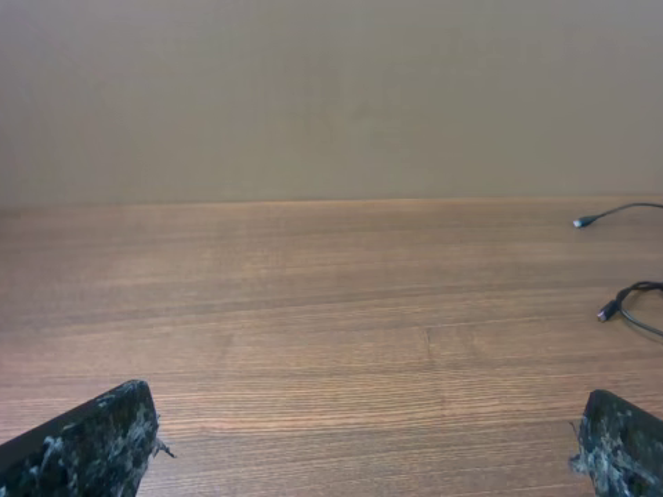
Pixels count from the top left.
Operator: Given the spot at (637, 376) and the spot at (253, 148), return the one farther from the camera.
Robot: The spot at (253, 148).
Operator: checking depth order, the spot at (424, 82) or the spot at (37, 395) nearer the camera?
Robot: The spot at (37, 395).
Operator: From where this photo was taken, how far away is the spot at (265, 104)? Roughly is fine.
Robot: 0.57 m.
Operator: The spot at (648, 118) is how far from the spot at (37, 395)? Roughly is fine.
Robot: 0.73 m.
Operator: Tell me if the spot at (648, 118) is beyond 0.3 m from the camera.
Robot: Yes.
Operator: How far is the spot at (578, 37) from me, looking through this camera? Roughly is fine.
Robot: 0.52 m.
